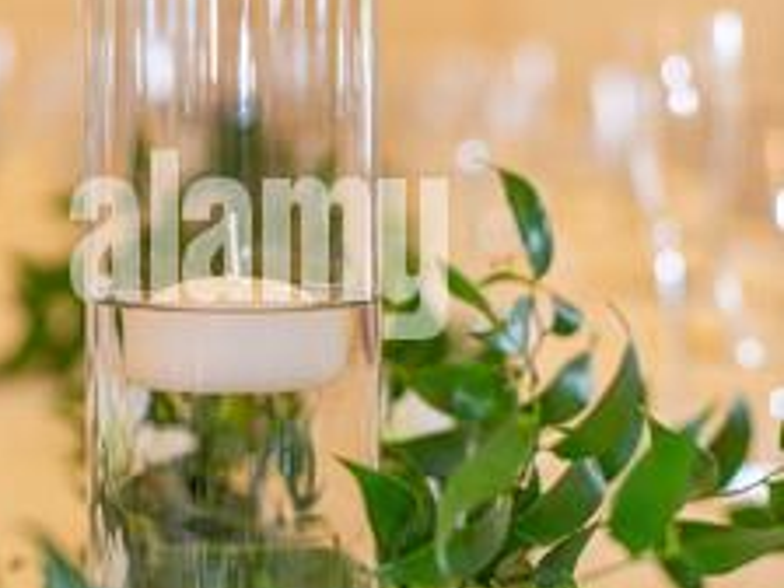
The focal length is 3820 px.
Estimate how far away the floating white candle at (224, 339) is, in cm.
108.7
